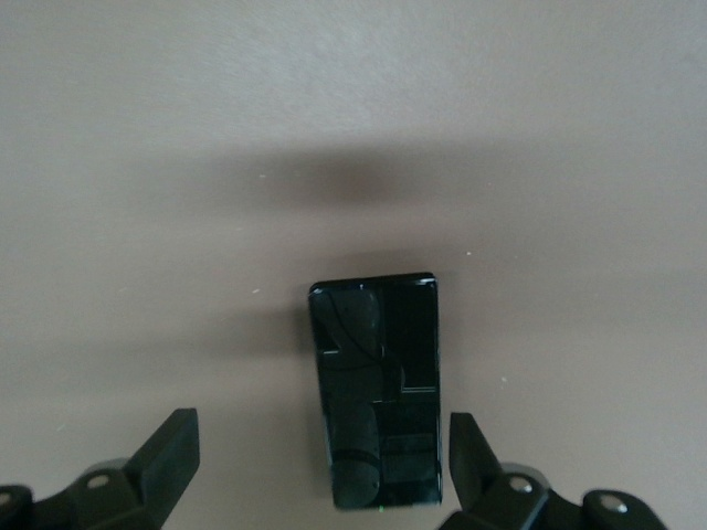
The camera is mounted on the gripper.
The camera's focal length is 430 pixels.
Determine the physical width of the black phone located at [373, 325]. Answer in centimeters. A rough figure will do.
7 cm

